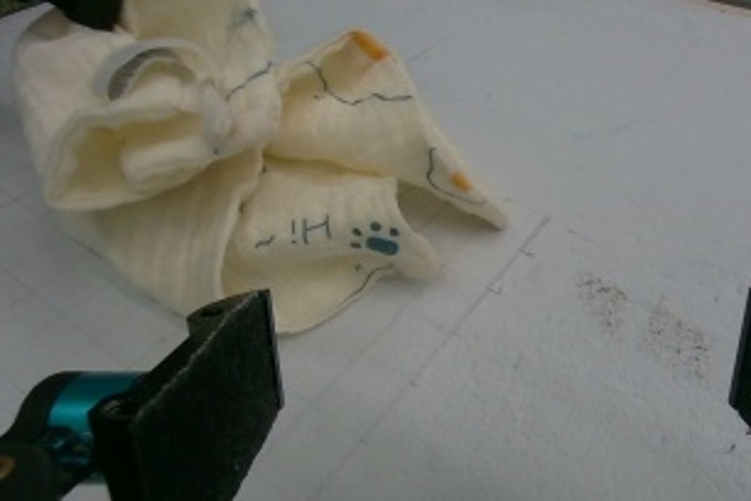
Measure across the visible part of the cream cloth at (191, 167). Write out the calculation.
Real span ≈ 14.6 cm
Edges: (35, 167), (467, 167)
Span in the image = 467 - 35 = 432 px
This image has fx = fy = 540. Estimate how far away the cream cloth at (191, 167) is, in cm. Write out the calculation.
Depth = focal length × real span / span in the image = 540 × 14.6 / 432 = 18.2 cm
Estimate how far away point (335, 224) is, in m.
0.182
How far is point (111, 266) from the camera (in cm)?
20.1
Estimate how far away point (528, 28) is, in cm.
34.2
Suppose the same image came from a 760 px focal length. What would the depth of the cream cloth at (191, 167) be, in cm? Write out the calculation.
Depth = focal length × real span / span in the image = 760 × 14.6 / 432 = 25.7 cm
